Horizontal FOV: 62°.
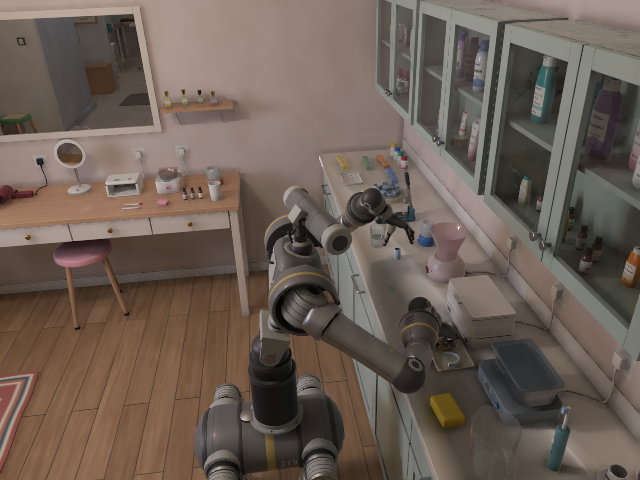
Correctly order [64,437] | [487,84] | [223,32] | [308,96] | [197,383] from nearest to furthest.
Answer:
[487,84] → [64,437] → [197,383] → [223,32] → [308,96]

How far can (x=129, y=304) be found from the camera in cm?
355.8

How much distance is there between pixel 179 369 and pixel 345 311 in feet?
3.250

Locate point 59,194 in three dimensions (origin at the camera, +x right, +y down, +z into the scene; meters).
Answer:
(-1.594, -0.278, 3.253)

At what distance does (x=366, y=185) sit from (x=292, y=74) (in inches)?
34.06

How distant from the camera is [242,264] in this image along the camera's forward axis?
322.0 cm

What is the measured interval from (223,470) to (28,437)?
1.388 metres

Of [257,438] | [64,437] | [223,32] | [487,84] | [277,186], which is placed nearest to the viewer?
[487,84]

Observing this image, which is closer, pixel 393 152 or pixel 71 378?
pixel 71 378

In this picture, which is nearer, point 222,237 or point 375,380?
point 375,380

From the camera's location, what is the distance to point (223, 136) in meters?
3.392

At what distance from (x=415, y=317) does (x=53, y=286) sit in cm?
306.6

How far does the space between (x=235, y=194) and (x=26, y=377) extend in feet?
5.067

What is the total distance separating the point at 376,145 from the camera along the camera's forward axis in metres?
3.547

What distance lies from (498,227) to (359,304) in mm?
736

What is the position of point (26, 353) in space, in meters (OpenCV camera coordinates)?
(-1.739, 0.672, 3.148)

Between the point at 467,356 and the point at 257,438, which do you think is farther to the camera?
the point at 257,438

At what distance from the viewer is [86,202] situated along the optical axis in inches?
123.31

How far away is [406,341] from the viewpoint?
1525mm

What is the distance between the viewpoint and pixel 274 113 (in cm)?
336.3

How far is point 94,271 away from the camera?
3732 millimetres

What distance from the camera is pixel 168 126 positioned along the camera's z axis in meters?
3.320

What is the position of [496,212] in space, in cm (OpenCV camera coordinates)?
(55.9, -8.7, 168.4)
